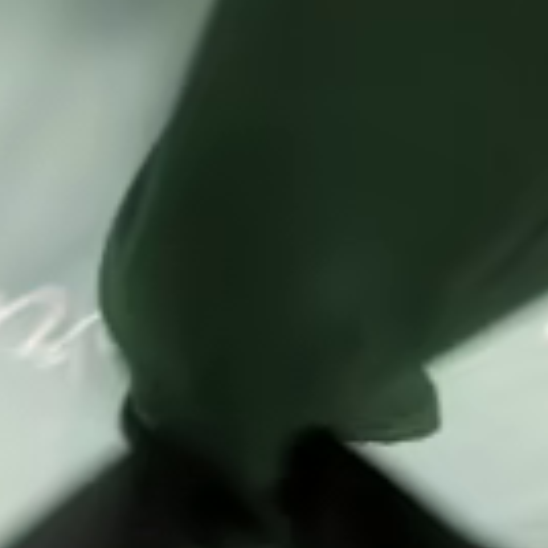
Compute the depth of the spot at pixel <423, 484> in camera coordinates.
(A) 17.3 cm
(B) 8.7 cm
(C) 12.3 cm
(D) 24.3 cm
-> D
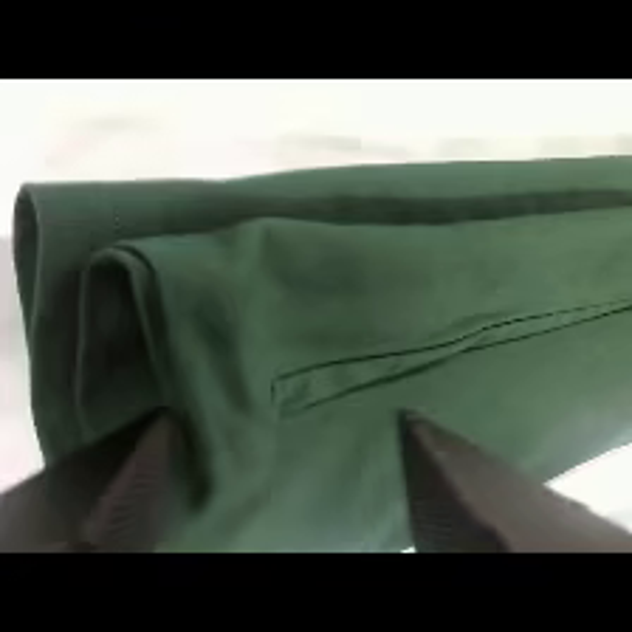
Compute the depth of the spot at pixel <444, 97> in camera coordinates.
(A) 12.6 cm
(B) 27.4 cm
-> B
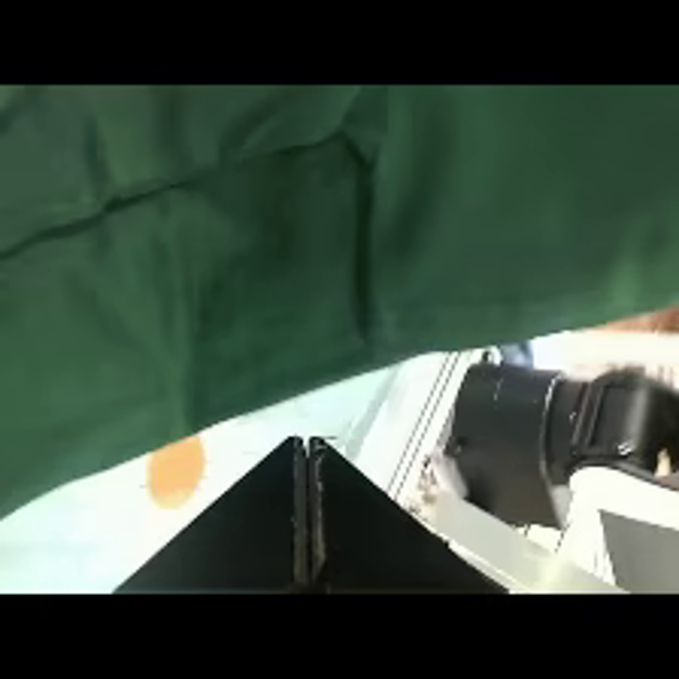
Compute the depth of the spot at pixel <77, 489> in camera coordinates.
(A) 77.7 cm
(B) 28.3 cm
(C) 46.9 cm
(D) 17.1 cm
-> B
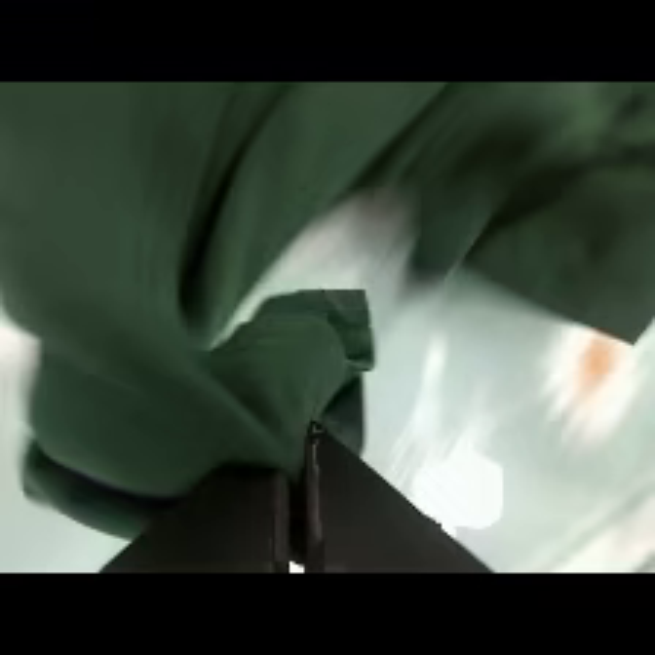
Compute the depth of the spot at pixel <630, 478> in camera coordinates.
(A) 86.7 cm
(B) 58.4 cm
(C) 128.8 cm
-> B
